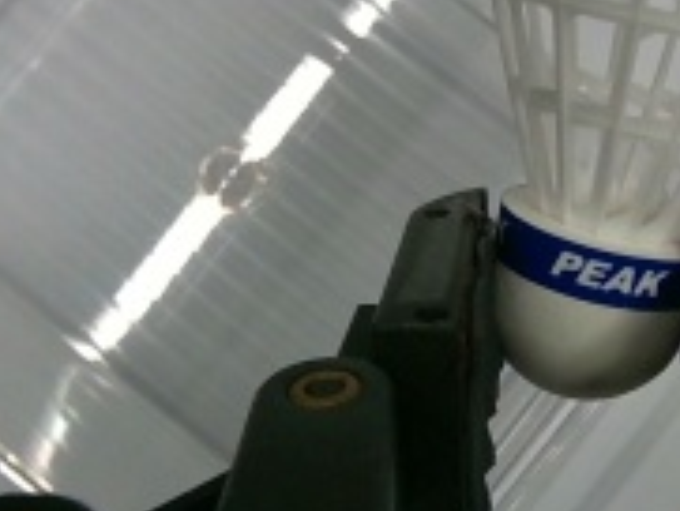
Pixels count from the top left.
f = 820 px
**Question:** Find the distance between the surface at (69,313) and the camera. Answer in a sentence.
**Answer:** That's 29.7 centimetres.

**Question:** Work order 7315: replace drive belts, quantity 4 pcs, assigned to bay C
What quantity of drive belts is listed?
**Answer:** 4 pcs

**Question:** Between the surface at (69,313) and the point at (65,140), how far is it? Answer in a sentence.
**Answer:** It's about 5.8 centimetres.

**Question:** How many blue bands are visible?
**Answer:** one

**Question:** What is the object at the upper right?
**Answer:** a shuttlecock

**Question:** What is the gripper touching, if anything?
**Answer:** It seems to be touching the white shuttlecock

